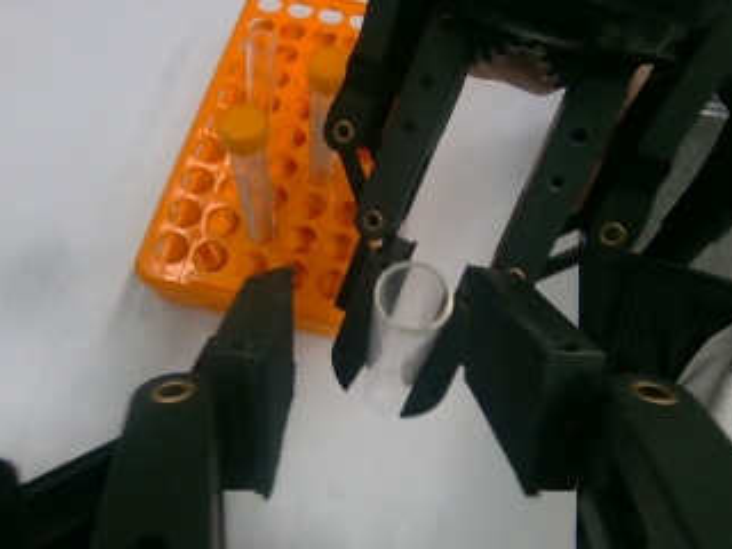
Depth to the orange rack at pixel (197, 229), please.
Roughly 26.9 centimetres
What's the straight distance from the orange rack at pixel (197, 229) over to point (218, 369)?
Roughly 21.1 centimetres
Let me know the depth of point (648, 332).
Roughly 43.6 centimetres
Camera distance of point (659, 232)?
Roughly 58.9 centimetres
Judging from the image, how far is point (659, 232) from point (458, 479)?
Roughly 45.2 centimetres
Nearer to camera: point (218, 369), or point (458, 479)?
Point (218, 369)
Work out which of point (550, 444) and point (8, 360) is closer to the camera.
Point (550, 444)
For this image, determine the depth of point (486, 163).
Roughly 36.8 centimetres
